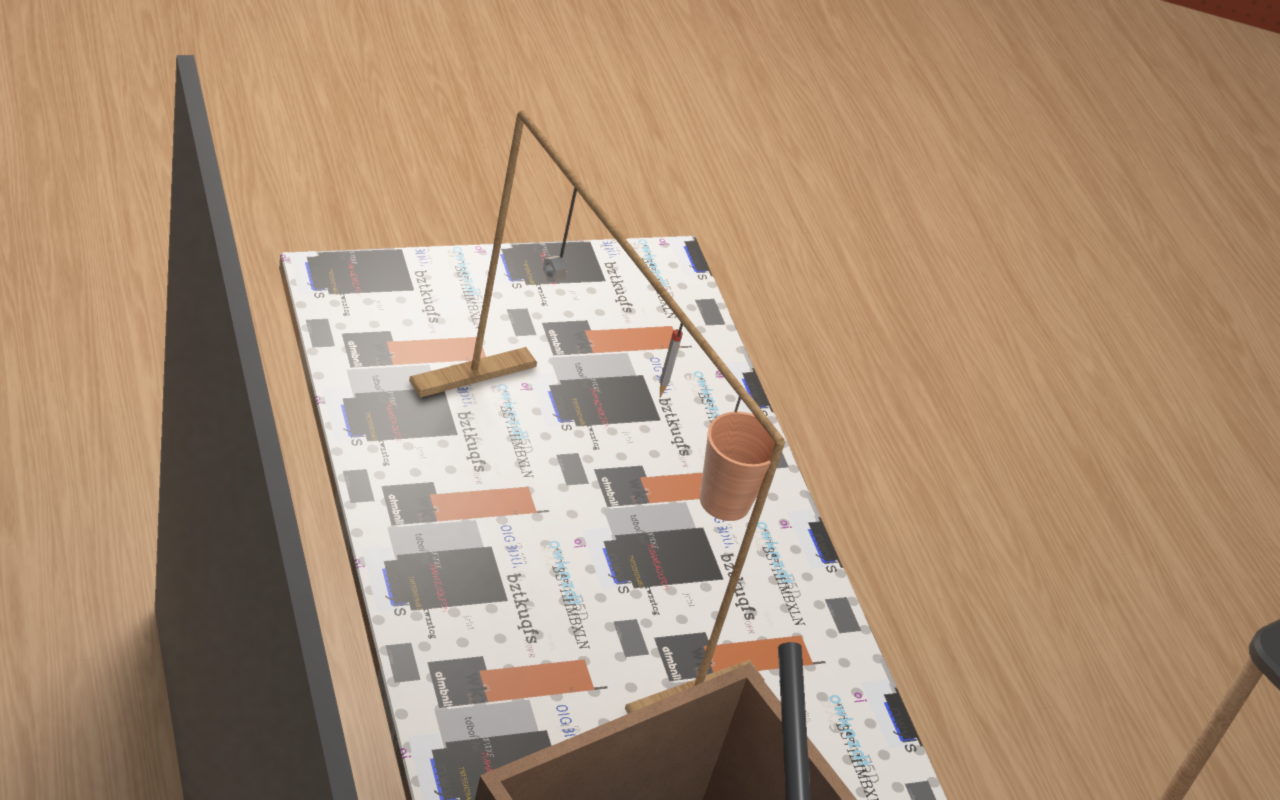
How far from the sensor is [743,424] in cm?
199.2

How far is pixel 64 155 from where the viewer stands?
3.71m

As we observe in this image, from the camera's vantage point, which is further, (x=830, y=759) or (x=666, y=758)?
(x=830, y=759)

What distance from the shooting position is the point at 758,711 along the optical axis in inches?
76.56

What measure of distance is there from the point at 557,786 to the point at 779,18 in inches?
114.11

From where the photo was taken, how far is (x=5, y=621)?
2.96m

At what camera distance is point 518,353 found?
2.52 metres

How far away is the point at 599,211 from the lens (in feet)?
6.95

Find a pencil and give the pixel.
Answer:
(670, 360)

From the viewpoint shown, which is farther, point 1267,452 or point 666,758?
point 1267,452

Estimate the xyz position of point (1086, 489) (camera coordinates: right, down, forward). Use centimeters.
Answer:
(78.4, 15.7, 359.1)

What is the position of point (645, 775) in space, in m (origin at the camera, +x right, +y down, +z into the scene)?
(0.005, 0.361, 1.968)

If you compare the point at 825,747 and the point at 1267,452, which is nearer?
the point at 825,747

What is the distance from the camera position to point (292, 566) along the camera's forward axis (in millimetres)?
1838

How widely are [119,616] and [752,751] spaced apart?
1.35 m

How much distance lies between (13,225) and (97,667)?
3.215ft

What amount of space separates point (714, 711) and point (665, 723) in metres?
0.06

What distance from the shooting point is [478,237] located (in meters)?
3.77
